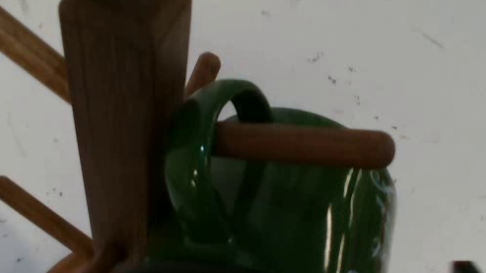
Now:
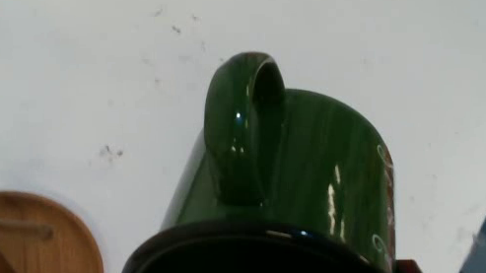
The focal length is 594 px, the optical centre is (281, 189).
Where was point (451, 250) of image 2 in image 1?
out of view
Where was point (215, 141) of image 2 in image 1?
moved
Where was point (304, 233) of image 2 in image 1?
moved
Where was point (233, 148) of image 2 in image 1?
moved
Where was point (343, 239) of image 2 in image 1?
moved
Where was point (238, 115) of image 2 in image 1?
moved
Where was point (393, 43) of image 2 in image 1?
out of view
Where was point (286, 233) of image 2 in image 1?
moved
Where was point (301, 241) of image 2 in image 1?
moved
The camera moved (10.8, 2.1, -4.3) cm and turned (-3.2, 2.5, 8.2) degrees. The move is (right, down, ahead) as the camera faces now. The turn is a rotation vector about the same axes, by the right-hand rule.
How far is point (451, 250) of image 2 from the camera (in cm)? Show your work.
In image 1: out of view, so can't triangulate
Depth by eye ≈ 52.3 cm
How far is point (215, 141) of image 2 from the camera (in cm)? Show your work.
In image 1: it moved, so can't triangulate
Depth by eye ≈ 13.1 cm
